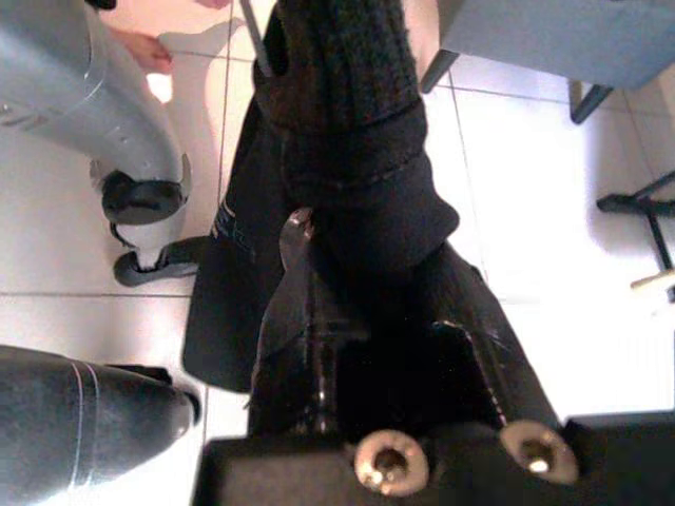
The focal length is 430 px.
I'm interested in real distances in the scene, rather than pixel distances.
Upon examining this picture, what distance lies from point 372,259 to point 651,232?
3.688 ft

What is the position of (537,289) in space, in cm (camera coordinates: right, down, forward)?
(41.5, 8.7, 86.5)

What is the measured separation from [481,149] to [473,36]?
0.25 meters

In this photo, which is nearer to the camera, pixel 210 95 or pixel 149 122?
pixel 149 122

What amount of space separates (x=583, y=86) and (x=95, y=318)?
47.55 inches

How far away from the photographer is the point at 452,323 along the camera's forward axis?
61mm

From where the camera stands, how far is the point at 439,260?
0.219ft

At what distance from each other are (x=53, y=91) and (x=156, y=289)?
1.723 ft

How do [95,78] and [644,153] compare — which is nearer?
[95,78]

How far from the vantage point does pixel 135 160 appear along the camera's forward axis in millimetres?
377

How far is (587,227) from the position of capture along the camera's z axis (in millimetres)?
929

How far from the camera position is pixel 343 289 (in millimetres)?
65

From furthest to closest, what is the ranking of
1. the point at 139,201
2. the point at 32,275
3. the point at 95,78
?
the point at 32,275, the point at 139,201, the point at 95,78

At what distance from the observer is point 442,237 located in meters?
0.07

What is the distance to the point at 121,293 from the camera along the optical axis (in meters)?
0.73

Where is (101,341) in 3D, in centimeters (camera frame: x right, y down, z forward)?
(-39.2, 15.6, 69.1)

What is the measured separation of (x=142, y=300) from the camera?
72.6 centimetres

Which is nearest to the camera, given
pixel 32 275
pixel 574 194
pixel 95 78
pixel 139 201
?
pixel 95 78

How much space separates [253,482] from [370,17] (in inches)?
2.52

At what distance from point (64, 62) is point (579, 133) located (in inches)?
43.13

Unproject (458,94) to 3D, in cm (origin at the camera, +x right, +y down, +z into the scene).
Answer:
(29.8, -37.8, 103.0)

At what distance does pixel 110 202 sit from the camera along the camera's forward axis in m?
0.42

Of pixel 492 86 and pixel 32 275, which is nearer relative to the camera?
pixel 32 275
